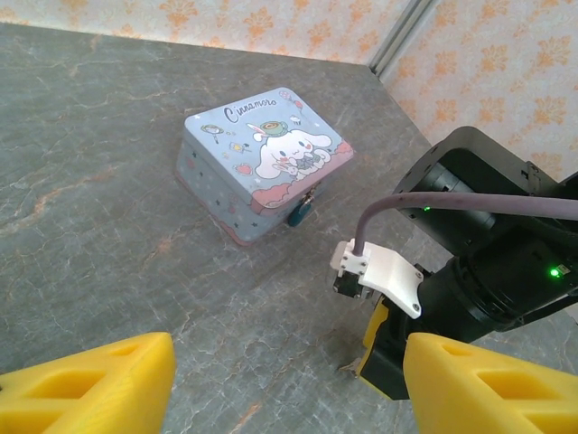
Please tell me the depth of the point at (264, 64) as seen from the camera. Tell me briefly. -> 618 millimetres, roughly.
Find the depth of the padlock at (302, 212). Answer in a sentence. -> The camera is 414 millimetres from the padlock at (302, 212).
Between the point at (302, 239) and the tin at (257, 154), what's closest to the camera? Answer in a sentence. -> The tin at (257, 154) is in front.
